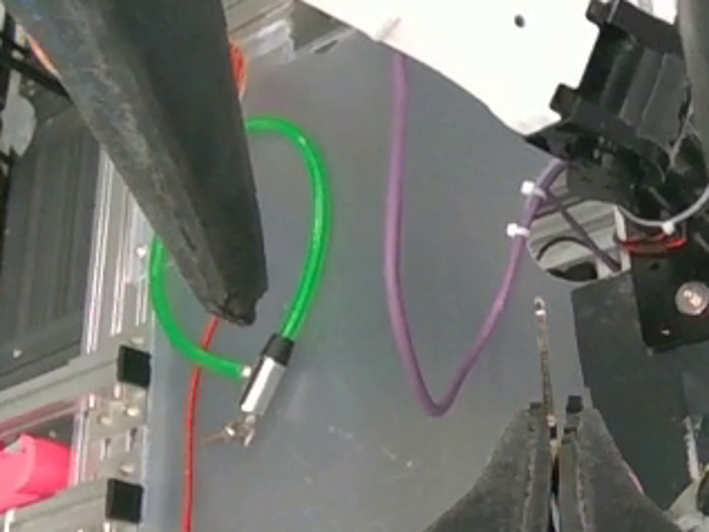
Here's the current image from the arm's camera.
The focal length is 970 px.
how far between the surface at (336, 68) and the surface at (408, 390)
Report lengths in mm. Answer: My estimate is 295 mm.
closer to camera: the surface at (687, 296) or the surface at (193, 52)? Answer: The surface at (193, 52).
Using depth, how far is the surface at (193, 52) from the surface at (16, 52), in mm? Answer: That's roughly 2556 mm.
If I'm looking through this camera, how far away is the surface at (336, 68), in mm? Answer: Close to 809 mm.
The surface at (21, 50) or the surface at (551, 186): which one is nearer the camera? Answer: That would be the surface at (551, 186).
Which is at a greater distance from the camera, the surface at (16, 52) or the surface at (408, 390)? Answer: Probably the surface at (16, 52).
